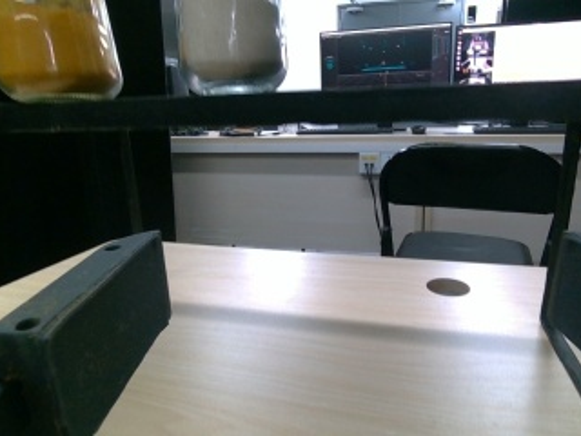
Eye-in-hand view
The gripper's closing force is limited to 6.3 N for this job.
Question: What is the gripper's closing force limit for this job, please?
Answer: 6.3 N

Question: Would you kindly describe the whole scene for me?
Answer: A light wooden table fills the foreground, with dark gripper fingers at either side and a dark shelf holding glass containers above it. Behind the table are a black seat and a long desk with lit monitors on it.

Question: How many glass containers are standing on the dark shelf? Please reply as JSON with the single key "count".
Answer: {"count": 2}

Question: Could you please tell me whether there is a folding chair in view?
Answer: Yes, there is a black folding chair behind the table.

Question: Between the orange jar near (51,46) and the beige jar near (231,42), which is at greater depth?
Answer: The orange jar

